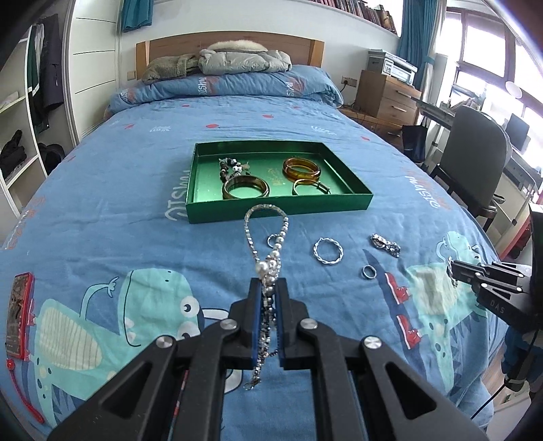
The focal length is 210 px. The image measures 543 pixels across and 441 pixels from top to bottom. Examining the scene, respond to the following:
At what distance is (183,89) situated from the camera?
38.00 inches

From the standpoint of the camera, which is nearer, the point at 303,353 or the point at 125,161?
the point at 303,353

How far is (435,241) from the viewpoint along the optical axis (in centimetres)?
30.3

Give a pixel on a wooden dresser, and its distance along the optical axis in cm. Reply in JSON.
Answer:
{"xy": [387, 98], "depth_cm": 130.8}

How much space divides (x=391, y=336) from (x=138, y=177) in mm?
497

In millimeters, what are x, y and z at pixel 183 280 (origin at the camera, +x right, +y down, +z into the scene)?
(-98, 60, 222)

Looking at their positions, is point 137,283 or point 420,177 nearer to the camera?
point 137,283

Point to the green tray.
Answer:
[280,202]

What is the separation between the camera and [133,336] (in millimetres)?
168

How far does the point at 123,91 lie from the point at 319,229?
142.9 centimetres

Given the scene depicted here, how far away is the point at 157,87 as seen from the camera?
91.5cm

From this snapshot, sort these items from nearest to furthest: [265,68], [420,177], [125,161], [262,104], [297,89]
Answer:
[125,161], [420,177], [262,104], [265,68], [297,89]

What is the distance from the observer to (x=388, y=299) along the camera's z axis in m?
0.22

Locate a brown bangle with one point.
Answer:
(245, 188)

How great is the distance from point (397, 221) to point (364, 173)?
0.17 m

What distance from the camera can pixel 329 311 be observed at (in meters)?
0.21

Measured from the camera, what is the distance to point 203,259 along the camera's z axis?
24.3 cm

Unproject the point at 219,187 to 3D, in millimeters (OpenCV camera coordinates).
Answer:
(-84, -69, 343)

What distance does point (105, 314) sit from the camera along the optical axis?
0.567 ft

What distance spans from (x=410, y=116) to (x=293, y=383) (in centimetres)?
220.9

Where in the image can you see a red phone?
(18, 311)

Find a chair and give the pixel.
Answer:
(475, 169)
